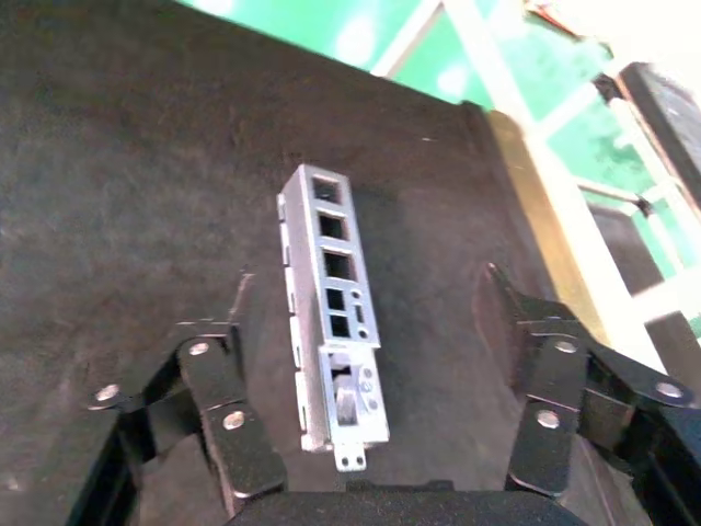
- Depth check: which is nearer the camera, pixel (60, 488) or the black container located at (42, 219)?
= pixel (60, 488)
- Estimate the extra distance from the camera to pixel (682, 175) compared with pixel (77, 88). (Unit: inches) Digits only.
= 24.4
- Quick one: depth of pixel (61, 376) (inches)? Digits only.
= 6.0
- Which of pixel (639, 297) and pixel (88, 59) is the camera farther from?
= pixel (639, 297)
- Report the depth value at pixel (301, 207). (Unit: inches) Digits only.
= 8.6
